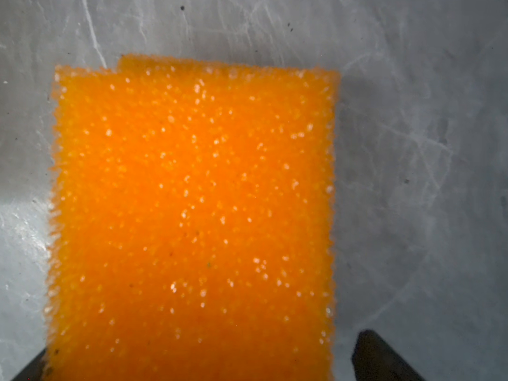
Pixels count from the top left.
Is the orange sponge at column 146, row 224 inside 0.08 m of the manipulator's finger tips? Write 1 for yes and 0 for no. 1
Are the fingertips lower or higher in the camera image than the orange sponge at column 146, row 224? lower
